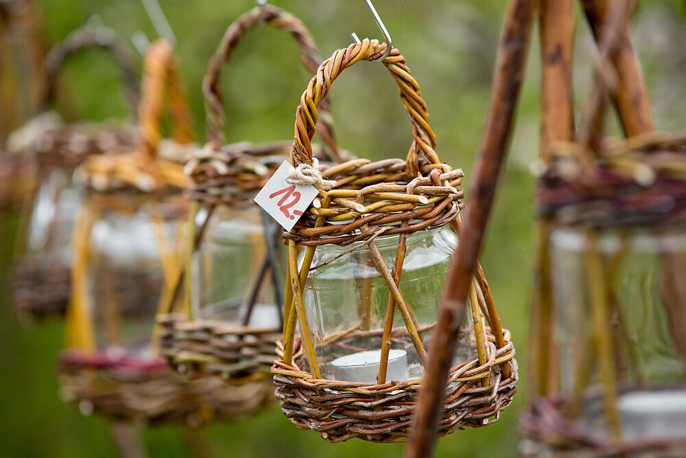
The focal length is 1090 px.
How far away from the viewer does the clear glass jar inside basket at pixel x=368, y=306 sit (metres)? Answer: 0.532
Estimate how far the paper price tag at pixel x=285, y=198 lies from the clear glass jar inside basket at pixel x=368, y=306 in the physical scene. I need it in metres. Answer: 0.067
Which of these is closer to the viewer: the paper price tag or the point at x=556, y=61? Answer: paper price tag
What distance separates the white tea light candle at pixel x=370, y=367 from the camera (metres)? Answer: 0.526
Report the depth value at the twine string at pixel x=309, y=176. I need it in metres. Answer: 0.511
Give the 3D distance separating the white tea light candle at pixel x=370, y=367 and the point at x=521, y=49. I need it in metres. Answer: 0.168
What's the distance to the point at x=584, y=201 from the camera position (metres)? Answer: 0.559
